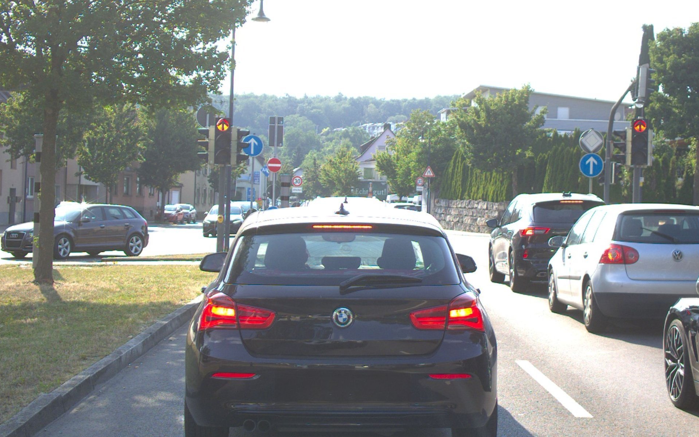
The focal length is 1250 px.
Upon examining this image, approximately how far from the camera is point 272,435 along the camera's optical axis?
647 cm

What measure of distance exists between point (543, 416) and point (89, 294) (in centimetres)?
1035

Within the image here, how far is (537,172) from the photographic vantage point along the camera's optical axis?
218 feet

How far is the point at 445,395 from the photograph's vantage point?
21.1ft

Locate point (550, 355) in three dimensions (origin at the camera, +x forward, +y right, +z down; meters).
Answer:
(12.23, 1.96, 1.33)

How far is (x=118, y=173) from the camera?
78593 mm

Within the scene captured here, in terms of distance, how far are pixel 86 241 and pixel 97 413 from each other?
2376cm

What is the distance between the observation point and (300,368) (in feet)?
21.2

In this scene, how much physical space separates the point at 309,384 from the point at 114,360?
4.41 metres

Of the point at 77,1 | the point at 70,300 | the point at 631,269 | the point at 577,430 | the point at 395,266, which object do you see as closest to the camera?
the point at 395,266

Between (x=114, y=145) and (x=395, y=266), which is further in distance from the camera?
(x=114, y=145)

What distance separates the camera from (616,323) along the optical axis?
1402 centimetres

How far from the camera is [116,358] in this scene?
10776 millimetres

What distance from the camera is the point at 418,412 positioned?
21.2 ft

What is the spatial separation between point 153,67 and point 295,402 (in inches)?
470

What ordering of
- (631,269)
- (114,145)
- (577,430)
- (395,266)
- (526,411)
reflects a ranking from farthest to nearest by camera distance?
(114,145), (631,269), (526,411), (577,430), (395,266)

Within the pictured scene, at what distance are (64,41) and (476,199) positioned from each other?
59.6 m

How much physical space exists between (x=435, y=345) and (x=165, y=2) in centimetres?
1163

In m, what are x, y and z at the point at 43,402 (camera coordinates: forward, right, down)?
(8.43, -2.06, 1.23)

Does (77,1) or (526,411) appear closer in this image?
(526,411)

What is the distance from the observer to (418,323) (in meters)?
6.39

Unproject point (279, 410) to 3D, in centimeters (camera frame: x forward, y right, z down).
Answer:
(647, -36, 99)

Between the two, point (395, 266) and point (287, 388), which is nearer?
point (287, 388)
